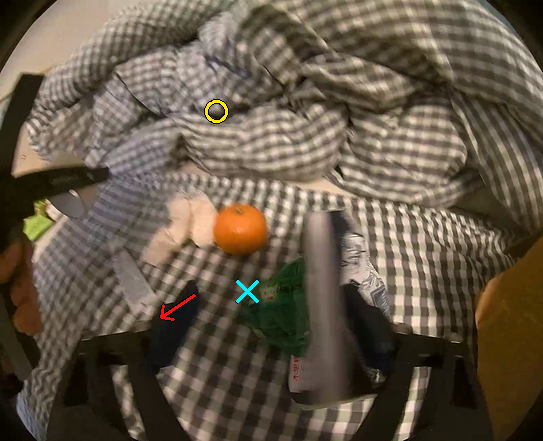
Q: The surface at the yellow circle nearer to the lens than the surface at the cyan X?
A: No.
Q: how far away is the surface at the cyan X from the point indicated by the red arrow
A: ~12.1 cm.
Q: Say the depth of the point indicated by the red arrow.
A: ~6.9 cm.
